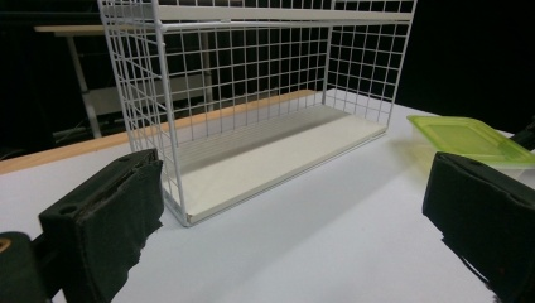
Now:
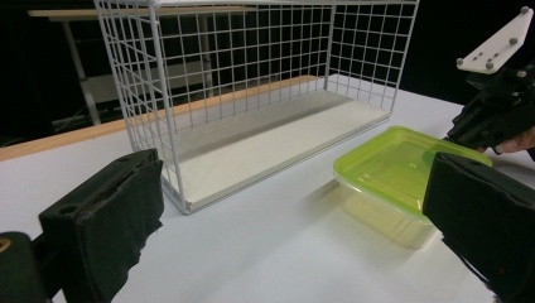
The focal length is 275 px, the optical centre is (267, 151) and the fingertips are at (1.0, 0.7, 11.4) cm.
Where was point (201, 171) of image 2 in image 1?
[202, 183]
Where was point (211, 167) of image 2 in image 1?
[211, 180]
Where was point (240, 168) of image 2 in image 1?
[240, 181]
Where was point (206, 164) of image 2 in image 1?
[206, 177]
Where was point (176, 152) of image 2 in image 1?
[177, 165]
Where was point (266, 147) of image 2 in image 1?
[266, 160]
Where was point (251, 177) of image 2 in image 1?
[251, 190]
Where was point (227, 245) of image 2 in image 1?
[227, 257]
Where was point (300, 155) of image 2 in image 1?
[300, 168]
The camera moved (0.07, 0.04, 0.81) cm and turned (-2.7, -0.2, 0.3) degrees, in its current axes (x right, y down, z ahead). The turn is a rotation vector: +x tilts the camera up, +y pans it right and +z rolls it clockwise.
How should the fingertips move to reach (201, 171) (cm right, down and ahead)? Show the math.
In image 1: (202, 183)
Lens distortion: small
Without the rotation = (202, 183) rotated by (2.7, 0.2, -0.3) degrees = (203, 170)
Shift in x = 203 − 201 = 2 px, too small to triangulate
Estimated depth ≈ 31.8 cm
Right of the camera = (x − centre x) × depth ÷ focal length = (201 − 267) × 31.8 ÷ 275 = -7.6 cm
Down from the camera = (y − centre y) × depth ÷ focal length = (171 − 151) × 31.8 ÷ 275 = 2.3 cm
From the fingertips = (right, down, depth) − fingertips = (-7.6, 2.3, 31.8) − (1.0, 0.7, 11.4) = (-8.6, 1.6, 20.4) cm
Between the fingers? no
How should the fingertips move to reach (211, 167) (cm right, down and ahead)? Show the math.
In image 1: (211, 180)
Lens distortion: small
Without the rotation = (211, 180) rotated by (2.7, 0.2, -0.3) degrees = (212, 167)
Shift in x = 212 − 211 = 1 px, too small to triangulate
Estimated depth ≈ 32.6 cm
Right of the camera = (x − centre x) × depth ÷ focal length = (211 − 267) × 32.6 ÷ 275 = -6.6 cm
Down from the camera = (y − centre y) × depth ÷ focal length = (167 − 151) × 32.6 ÷ 275 = 1.9 cm
From the fingertips = (right, down, depth) − fingertips = (-6.6, 1.9, 32.6) − (1.0, 0.7, 11.4) = (-7.6, 1.2, 21.2) cm
Between the fingers? no
